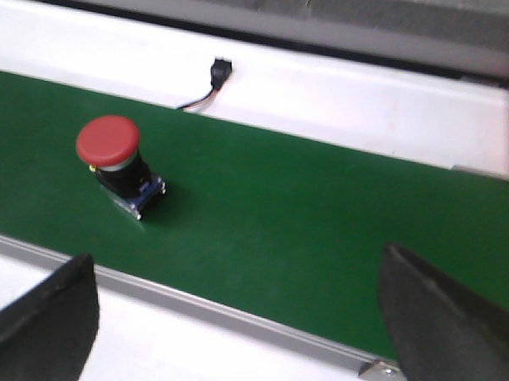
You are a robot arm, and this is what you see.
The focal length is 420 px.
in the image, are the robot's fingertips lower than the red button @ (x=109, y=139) yes
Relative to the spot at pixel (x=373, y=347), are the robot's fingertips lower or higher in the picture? higher
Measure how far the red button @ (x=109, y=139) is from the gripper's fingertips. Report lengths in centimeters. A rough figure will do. 16 centimeters
